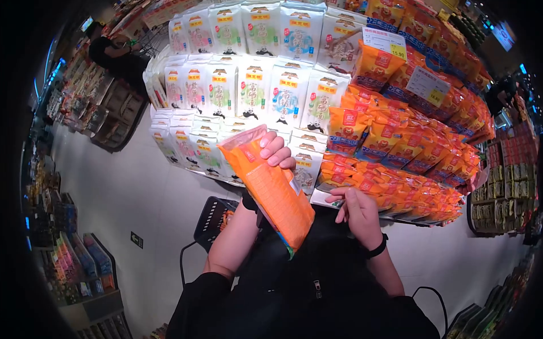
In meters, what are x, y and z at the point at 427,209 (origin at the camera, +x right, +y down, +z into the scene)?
(0.699, 0.180, 0.538)

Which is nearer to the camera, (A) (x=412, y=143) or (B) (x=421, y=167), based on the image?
(A) (x=412, y=143)

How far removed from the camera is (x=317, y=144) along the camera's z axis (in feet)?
2.025

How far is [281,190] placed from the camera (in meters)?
0.290

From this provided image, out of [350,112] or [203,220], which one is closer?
[350,112]

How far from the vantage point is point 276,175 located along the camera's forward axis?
0.294 metres

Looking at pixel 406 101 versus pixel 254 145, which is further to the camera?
pixel 406 101

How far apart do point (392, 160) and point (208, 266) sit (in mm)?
736

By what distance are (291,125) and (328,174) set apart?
22.8 cm

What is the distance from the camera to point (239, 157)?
25.8 centimetres

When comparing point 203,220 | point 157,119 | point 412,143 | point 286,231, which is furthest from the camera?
point 203,220

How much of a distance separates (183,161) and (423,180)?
1.177 m

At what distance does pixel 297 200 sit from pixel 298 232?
59 millimetres

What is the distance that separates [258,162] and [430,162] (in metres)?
0.695

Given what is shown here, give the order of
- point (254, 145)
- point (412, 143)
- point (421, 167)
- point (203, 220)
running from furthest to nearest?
point (203, 220), point (421, 167), point (412, 143), point (254, 145)

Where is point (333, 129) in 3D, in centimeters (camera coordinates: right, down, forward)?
(20.4, -13.4, 54.5)

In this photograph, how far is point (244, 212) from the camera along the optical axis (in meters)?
0.392

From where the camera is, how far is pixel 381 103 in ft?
1.588

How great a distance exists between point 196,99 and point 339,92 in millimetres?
576

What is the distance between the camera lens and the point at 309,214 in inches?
13.36

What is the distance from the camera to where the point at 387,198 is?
1.872ft

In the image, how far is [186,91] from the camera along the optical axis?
0.649m

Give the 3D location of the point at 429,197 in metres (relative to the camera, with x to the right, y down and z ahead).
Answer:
(0.718, 0.127, 0.548)
